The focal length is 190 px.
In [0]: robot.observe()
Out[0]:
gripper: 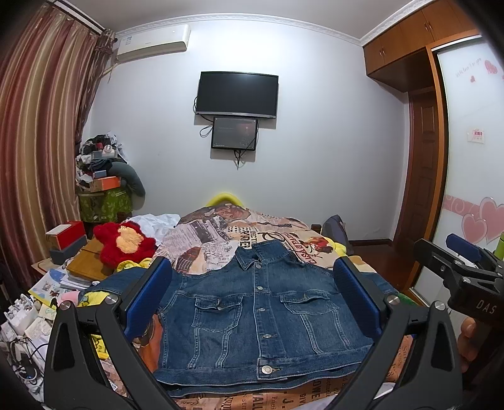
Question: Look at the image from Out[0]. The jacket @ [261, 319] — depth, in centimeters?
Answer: roughly 36.9cm

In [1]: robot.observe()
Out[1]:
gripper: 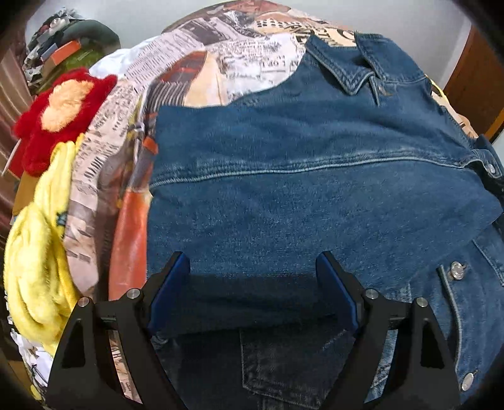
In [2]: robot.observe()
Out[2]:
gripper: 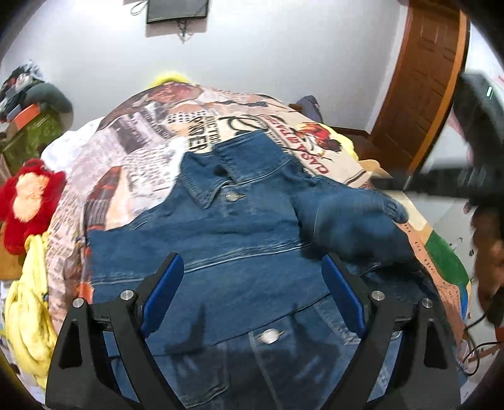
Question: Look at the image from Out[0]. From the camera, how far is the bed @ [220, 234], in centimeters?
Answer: roughly 93.1cm

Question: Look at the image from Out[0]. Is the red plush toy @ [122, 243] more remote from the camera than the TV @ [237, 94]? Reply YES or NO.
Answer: NO

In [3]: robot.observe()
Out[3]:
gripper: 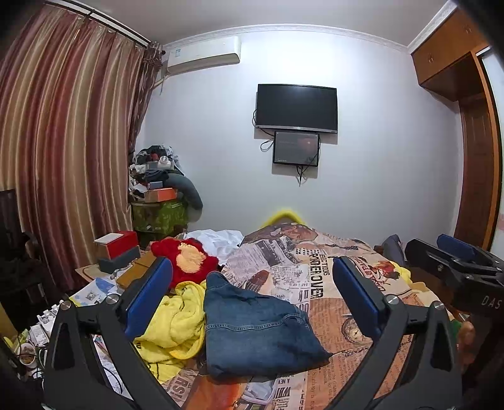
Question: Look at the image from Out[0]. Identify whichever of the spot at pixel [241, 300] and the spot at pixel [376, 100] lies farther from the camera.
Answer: the spot at pixel [376, 100]

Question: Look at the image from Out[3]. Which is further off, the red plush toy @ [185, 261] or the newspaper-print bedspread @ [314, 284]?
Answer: the red plush toy

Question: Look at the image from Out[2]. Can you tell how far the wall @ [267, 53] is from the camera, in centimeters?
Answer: roughly 113.2cm

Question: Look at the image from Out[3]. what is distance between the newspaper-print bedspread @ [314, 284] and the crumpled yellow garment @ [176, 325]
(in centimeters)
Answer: roughly 46.2cm

